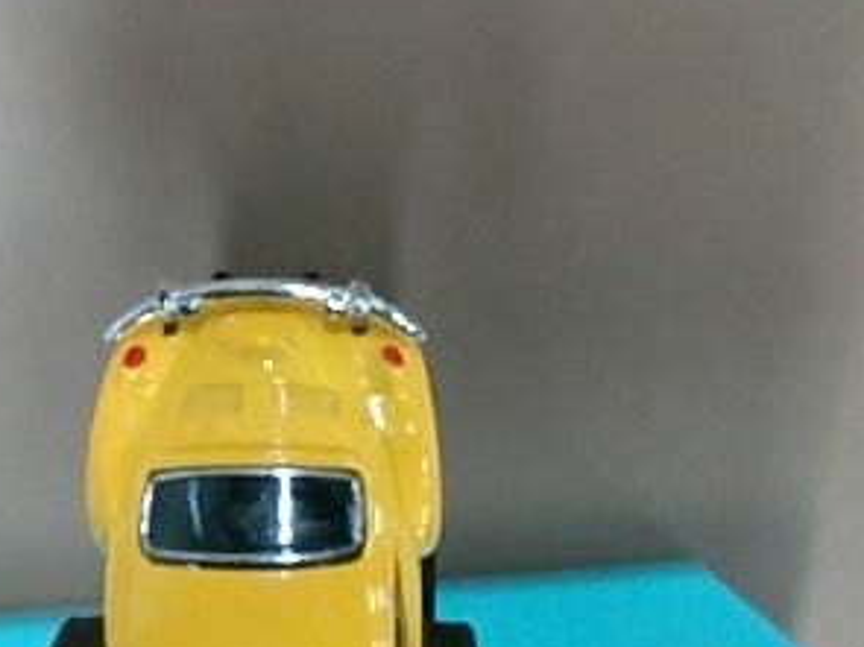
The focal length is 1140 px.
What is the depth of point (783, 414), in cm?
38.3
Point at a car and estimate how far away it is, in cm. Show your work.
Position in the image: (265, 431)
Endpoints: (106, 611), (426, 611)
Size in pixels = 426 - 106 = 320 px
Physical size ≈ 3.8 cm
Depth = focal length · physical size / size in pixels = 1140 · 3.8 / 320 = 13.5 cm
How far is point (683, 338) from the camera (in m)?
0.364
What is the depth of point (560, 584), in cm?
37.3
